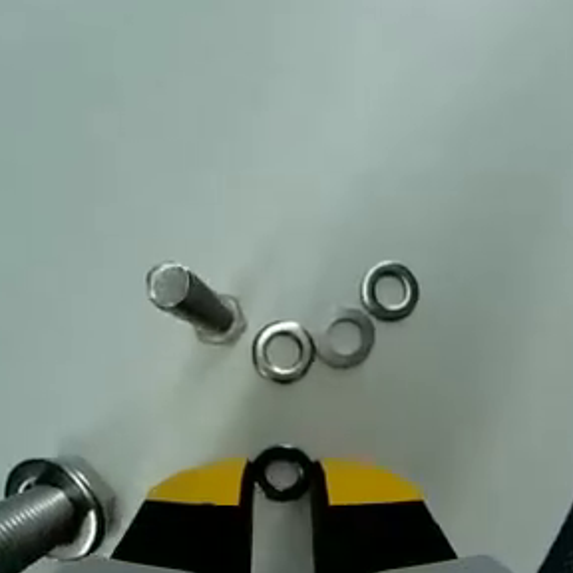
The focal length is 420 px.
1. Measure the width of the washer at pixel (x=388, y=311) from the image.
2.0 centimeters
